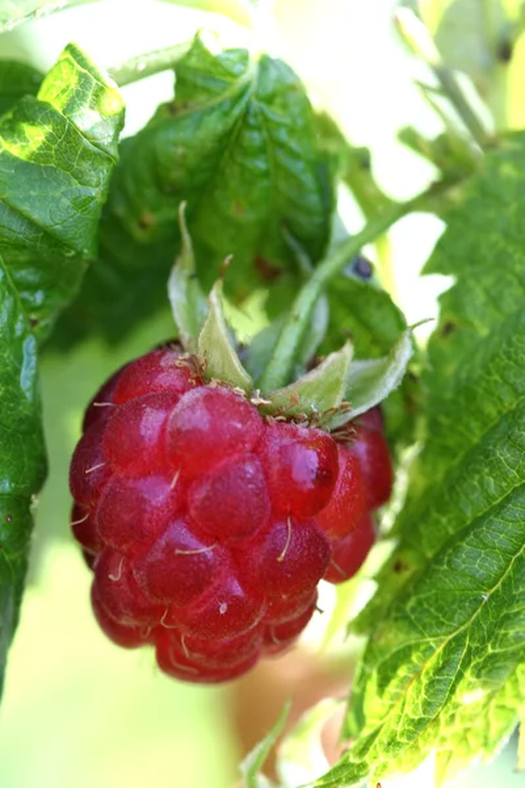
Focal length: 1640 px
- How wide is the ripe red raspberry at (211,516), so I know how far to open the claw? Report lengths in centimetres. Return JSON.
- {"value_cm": 1.9}
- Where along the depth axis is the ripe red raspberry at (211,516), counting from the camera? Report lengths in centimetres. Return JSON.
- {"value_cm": 8.9}
